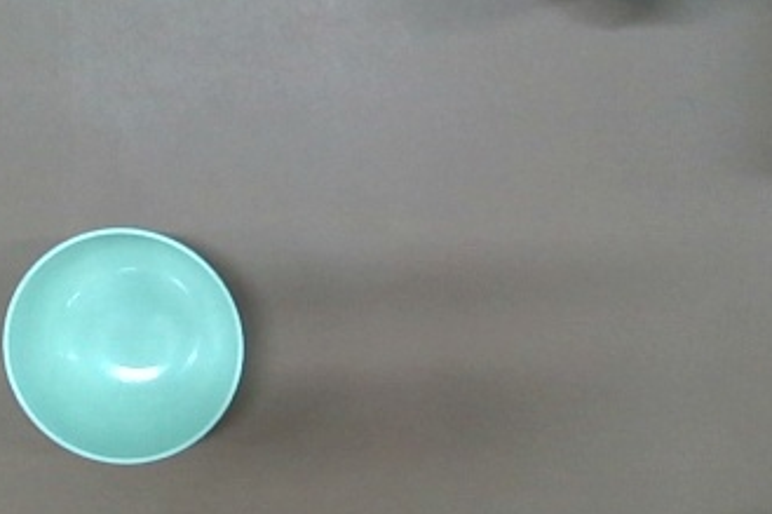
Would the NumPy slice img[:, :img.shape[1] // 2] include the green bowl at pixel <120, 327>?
Yes.

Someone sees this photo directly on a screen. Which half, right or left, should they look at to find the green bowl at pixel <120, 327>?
Left.

